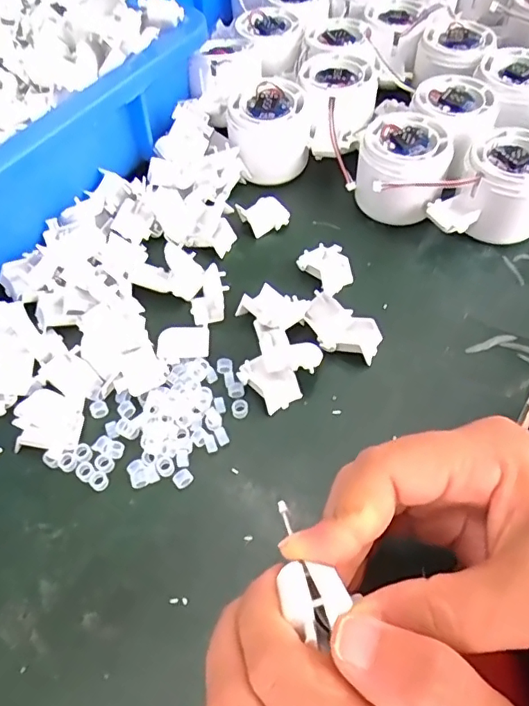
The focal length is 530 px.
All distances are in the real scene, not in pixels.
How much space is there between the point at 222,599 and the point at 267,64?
389mm

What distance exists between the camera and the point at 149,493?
265mm

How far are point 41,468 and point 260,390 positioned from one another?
0.121 m

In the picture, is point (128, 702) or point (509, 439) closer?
point (509, 439)

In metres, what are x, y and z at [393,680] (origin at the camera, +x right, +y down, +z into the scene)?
(0.035, 0.088, 0.144)

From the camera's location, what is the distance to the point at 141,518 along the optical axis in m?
0.259

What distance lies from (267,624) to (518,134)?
0.322m

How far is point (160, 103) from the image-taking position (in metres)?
0.367

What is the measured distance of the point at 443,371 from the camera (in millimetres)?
301

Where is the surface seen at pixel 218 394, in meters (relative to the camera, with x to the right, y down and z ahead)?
(-0.025, 0.023, 0.293)

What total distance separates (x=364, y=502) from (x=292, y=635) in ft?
0.146

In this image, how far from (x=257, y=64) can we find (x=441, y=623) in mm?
388

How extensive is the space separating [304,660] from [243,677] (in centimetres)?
1.8

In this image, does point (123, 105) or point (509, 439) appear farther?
point (123, 105)

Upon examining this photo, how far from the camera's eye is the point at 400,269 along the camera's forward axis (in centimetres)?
34.4

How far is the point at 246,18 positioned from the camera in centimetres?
43.1

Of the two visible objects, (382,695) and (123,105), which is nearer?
(382,695)

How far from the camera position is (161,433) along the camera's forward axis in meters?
0.276

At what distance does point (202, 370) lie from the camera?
0.974 ft

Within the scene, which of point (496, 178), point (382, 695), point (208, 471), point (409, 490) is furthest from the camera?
point (496, 178)

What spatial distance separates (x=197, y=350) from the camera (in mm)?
304

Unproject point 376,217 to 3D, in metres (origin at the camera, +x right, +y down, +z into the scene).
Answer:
(0.077, -0.093, 0.366)

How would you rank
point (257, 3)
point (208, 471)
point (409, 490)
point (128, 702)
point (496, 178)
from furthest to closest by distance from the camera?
point (257, 3) > point (496, 178) > point (208, 471) > point (128, 702) > point (409, 490)
